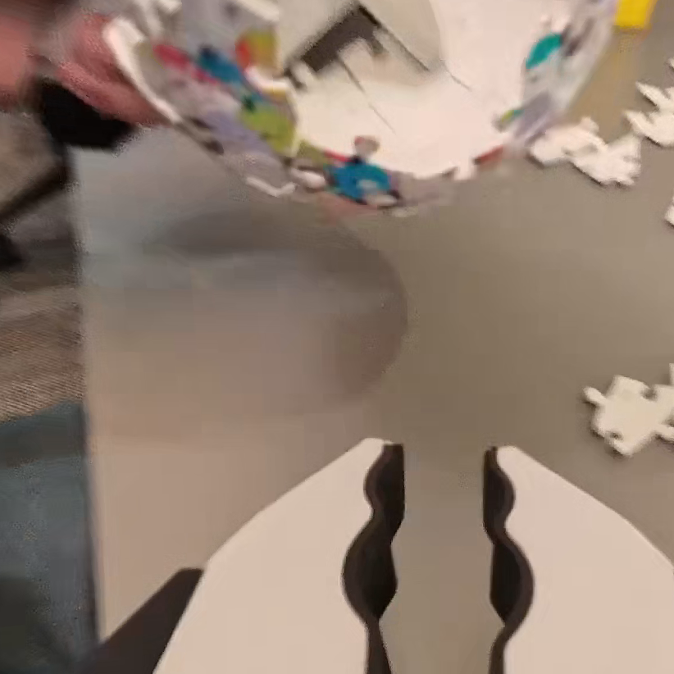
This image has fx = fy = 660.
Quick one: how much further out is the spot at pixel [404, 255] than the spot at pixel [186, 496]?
8.4 cm.
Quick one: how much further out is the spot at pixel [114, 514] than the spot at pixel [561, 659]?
15.6 cm.
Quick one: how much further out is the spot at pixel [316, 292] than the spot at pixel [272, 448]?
5.9 cm.
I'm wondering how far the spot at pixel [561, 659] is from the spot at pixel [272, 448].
17.7 cm.
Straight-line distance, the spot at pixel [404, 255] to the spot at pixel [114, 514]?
16.4 cm.
